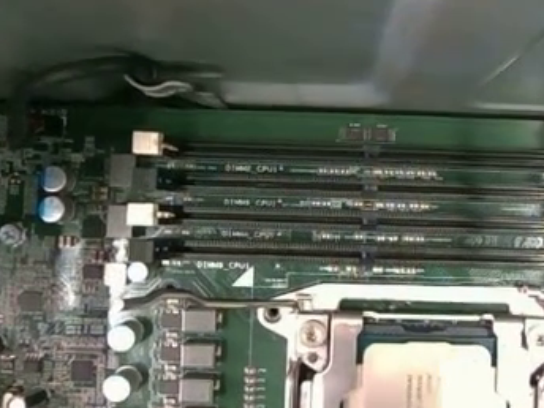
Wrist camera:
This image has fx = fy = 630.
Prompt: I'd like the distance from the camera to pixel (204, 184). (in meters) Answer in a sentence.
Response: The depth of pixel (204, 184) is 0.198 m.

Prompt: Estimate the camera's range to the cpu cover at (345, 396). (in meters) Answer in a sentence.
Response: The depth of the cpu cover at (345, 396) is 0.186 m.

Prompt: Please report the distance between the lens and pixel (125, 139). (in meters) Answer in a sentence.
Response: From the look of it, pixel (125, 139) is 0.202 m from the camera.

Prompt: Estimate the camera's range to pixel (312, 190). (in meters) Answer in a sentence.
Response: The z-distance from the camera to pixel (312, 190) is 0.195 m.

